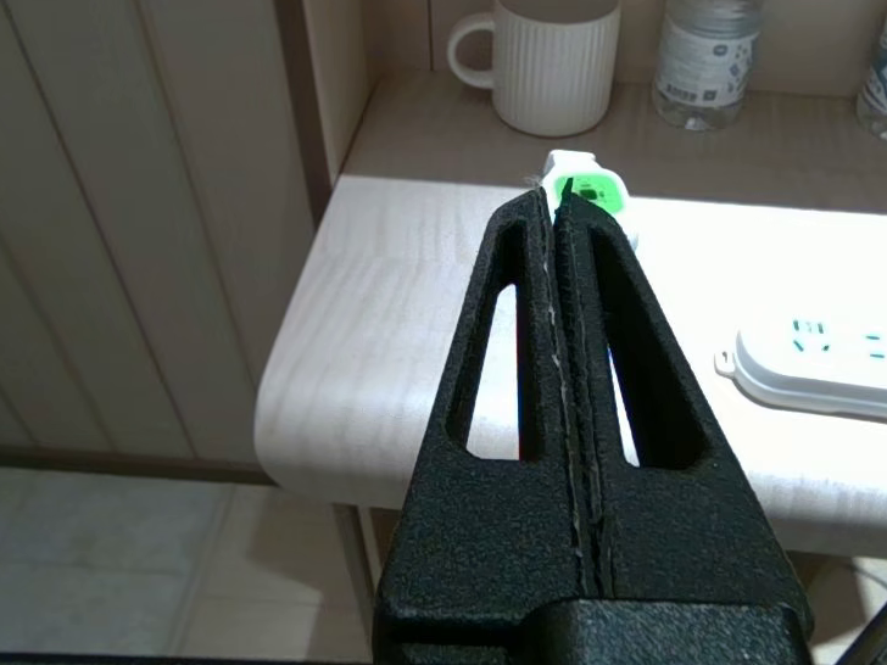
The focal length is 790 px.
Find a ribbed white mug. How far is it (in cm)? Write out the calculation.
Pixel: (553, 21)
Edge pixels: (448, 39), (613, 61)
Apparent span = sqrt((613 - 448)^2 + (61 - 39)^2) = 166 px
True span ≈ 12.0 cm
Distance from the camera = focal length * true span / apparent span = 790 * 12.0 / 166 = 57.1 cm
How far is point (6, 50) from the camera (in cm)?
65.6
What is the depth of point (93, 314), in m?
0.901
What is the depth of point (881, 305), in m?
0.473
